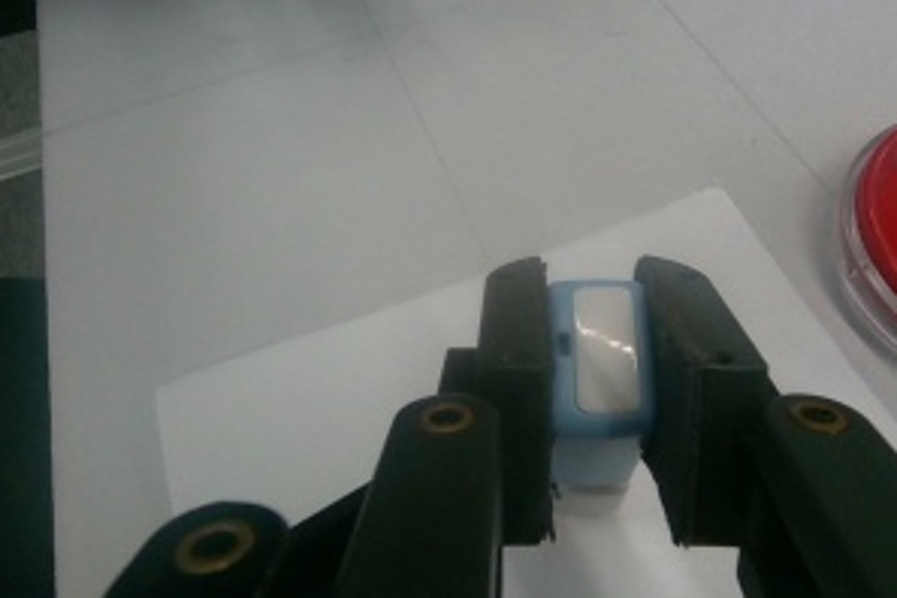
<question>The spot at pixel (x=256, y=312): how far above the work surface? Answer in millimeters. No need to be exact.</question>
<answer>0</answer>
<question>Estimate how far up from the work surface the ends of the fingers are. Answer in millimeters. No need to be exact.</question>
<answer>40</answer>
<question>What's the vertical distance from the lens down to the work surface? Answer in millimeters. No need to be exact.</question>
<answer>141</answer>
